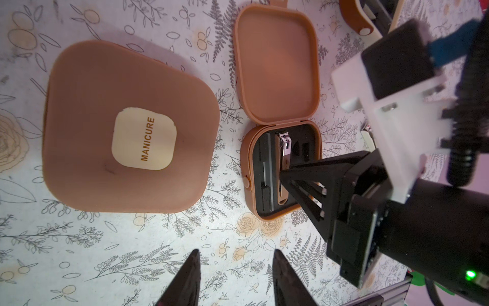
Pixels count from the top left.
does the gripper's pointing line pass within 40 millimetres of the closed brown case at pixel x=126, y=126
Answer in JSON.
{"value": false}
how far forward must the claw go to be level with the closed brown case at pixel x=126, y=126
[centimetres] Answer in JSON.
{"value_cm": 5.1}
